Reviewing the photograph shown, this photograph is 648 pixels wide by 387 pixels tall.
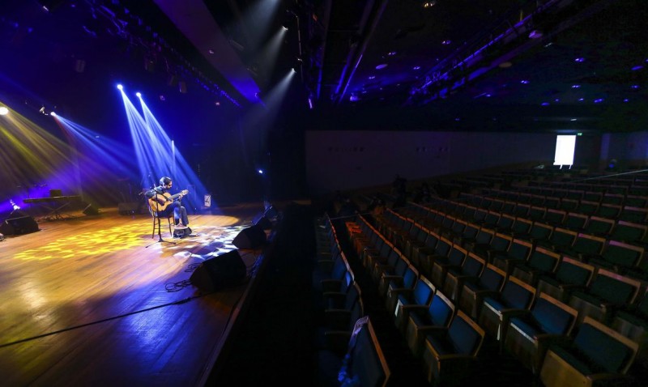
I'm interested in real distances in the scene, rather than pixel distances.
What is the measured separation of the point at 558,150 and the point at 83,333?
1393 centimetres

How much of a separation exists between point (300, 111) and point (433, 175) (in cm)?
500

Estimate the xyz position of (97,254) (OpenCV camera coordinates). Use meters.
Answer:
(-3.19, 0.86, 4.05)

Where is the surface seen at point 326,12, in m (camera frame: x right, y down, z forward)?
(0.03, -1.86, 2.95)

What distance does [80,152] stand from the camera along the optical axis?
26.5ft

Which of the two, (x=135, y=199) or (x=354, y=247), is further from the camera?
(x=135, y=199)

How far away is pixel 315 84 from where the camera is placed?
5836mm

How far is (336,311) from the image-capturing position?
2186mm

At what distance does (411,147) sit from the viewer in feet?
31.5

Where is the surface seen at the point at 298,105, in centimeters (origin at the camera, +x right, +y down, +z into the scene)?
(-75, -259, 847)

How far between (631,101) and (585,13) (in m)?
8.56

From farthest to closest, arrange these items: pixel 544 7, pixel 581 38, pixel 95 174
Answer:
pixel 95 174, pixel 581 38, pixel 544 7

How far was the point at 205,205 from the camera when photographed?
7.94 metres

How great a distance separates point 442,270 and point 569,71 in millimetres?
5437

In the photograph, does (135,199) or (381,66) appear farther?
(135,199)

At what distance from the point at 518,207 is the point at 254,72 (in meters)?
5.18

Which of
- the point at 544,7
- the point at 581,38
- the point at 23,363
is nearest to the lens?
the point at 23,363

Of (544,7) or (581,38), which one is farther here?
(581,38)

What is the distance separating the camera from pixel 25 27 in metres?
3.22

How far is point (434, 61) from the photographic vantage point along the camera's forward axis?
5.23 metres

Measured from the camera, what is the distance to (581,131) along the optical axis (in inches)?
419

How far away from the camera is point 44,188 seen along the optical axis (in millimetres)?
7465

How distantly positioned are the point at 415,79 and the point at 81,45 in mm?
6011
